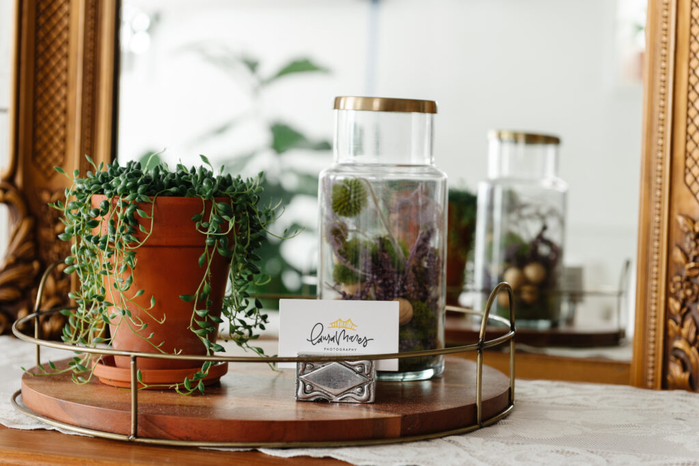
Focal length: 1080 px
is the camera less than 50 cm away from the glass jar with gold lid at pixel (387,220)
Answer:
No.
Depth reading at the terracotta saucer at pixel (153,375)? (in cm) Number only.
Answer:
83.7
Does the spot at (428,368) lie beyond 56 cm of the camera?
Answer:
Yes.
